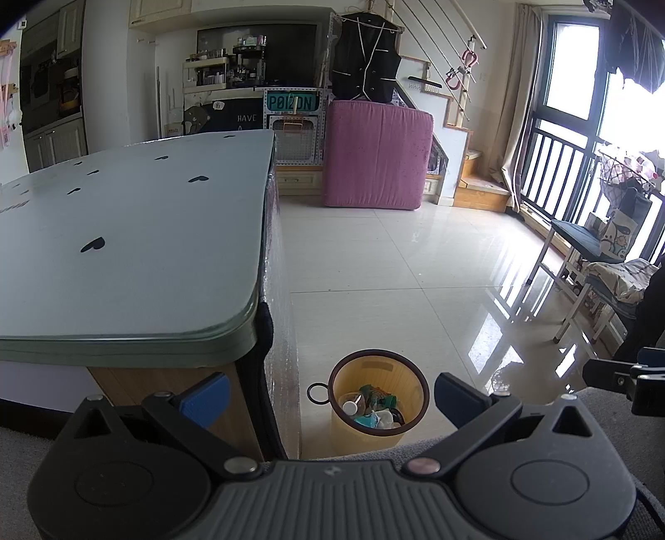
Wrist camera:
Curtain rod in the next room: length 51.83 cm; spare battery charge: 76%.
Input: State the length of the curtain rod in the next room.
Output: The curtain rod in the next room is 51.83 cm long.
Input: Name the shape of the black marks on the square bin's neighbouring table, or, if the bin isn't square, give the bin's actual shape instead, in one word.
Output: Round
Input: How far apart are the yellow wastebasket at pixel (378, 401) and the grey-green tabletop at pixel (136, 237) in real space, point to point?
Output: Approx. 29.0 inches
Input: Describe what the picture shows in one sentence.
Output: A black gripper points into a bright home with a large pale table on the left, a bin holding some rubbish on the shiny floor, a staircase at the back and chairs near tall windows on the right.
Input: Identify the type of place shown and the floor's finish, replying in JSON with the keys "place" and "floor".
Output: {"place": "home interior", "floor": "glossy pale tiles"}
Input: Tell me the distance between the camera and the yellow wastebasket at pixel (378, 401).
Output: Approx. 32.1 inches
